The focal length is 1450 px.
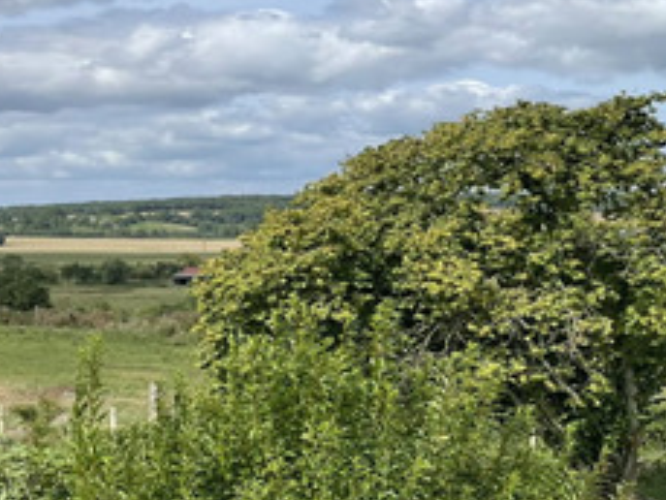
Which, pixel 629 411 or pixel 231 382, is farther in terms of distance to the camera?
pixel 629 411

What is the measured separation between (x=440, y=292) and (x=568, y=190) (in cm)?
276

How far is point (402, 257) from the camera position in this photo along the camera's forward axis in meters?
21.4

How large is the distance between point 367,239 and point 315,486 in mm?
14824

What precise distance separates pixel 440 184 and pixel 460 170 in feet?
1.30

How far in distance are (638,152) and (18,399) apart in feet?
58.2

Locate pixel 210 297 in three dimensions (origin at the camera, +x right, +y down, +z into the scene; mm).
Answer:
(-1928, 771, 23523)

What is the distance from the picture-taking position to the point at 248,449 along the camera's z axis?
302 inches

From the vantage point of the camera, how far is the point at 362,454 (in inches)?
303

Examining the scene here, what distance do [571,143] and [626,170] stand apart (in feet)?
3.00

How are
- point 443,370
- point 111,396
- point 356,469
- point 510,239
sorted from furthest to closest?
point 111,396 → point 510,239 → point 443,370 → point 356,469

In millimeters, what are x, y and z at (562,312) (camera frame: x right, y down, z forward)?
(3231, 881, 20209)

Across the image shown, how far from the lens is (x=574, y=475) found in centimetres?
833

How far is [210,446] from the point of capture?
7.70 meters

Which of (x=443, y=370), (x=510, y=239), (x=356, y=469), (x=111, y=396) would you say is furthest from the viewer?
(x=111, y=396)

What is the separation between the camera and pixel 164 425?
799 cm

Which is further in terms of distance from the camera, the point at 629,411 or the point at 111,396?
the point at 111,396

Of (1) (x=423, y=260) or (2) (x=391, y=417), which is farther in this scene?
(1) (x=423, y=260)

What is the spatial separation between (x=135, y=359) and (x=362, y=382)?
125ft

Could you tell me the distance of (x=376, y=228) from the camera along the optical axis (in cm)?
2208

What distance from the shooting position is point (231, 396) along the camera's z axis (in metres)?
8.04

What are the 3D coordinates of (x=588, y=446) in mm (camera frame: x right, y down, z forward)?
(3878, 2976, 21746)

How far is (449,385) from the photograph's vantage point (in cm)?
860
